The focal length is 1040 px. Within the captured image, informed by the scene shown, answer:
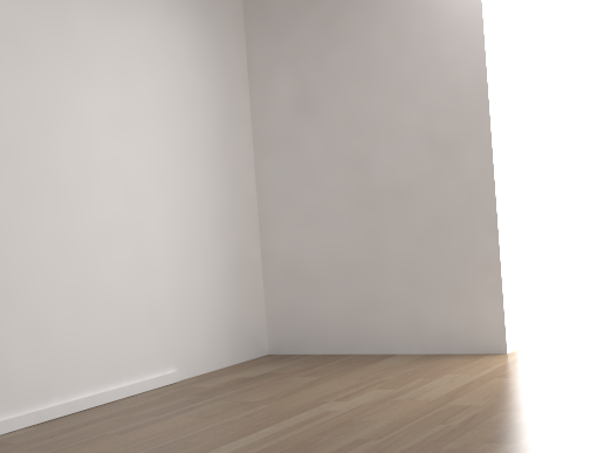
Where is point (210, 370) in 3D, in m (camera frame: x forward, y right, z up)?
(6.48, -0.56, -0.89)

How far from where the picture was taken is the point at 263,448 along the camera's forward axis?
4.23 meters

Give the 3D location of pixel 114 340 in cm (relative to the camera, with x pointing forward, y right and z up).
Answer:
(575, -101, -62)

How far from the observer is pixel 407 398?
5.03 m

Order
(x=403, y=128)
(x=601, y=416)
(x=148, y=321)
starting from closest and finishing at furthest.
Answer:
1. (x=601, y=416)
2. (x=148, y=321)
3. (x=403, y=128)

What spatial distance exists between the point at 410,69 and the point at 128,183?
187 cm

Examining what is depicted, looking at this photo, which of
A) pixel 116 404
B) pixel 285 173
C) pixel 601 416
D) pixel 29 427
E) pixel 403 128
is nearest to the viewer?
pixel 601 416

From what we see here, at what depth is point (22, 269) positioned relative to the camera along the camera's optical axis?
17.1 ft

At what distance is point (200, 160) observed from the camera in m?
6.51

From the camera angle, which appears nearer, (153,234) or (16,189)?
(16,189)

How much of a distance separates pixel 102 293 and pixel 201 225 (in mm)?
989

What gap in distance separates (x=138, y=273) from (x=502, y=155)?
229cm

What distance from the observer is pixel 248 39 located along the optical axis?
7.00 m

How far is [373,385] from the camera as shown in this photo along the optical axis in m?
5.48

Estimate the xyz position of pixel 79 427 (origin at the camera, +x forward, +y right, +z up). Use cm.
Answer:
(502, -105, -95)

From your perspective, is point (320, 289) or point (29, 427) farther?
point (320, 289)

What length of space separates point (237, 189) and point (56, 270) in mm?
1717

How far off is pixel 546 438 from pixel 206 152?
3.28 metres

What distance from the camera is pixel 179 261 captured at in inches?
247

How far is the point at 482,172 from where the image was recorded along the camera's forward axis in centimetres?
621

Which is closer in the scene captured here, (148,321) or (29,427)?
(29,427)

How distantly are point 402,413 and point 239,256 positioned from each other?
239 centimetres

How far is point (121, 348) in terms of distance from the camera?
579 centimetres
